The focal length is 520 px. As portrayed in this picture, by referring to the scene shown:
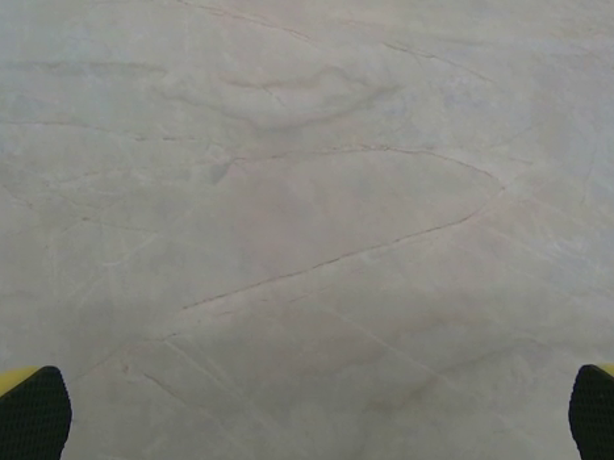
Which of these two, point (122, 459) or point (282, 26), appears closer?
point (122, 459)

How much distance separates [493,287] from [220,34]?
15.8 cm

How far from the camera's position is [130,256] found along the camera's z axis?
0.164 meters

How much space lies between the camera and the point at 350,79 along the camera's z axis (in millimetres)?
215

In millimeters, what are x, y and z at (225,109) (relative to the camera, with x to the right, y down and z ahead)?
(-32, -48, 201)

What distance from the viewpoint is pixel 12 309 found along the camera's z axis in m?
0.152

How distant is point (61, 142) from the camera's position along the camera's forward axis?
0.189m

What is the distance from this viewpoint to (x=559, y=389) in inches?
5.74

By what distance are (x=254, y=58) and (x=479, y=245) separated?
0.122m

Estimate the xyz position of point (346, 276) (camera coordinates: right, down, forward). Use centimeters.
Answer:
(1.2, 1.4, 16.3)

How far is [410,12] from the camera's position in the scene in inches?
9.62

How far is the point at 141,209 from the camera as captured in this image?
0.174m

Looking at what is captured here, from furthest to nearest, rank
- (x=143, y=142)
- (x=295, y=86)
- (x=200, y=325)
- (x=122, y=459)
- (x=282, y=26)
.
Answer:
1. (x=282, y=26)
2. (x=295, y=86)
3. (x=143, y=142)
4. (x=200, y=325)
5. (x=122, y=459)

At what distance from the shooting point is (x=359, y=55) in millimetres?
224

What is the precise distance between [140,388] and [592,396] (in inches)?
4.27

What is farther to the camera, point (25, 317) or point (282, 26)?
point (282, 26)

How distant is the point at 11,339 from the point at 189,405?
0.055 metres

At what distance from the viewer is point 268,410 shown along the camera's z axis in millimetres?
140

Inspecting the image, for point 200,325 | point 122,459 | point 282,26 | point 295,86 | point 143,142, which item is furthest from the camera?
point 282,26

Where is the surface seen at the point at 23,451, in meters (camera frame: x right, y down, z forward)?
(-0.045, 0.035, 0.084)

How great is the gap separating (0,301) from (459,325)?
0.136 metres

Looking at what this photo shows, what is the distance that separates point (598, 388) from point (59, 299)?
140 mm
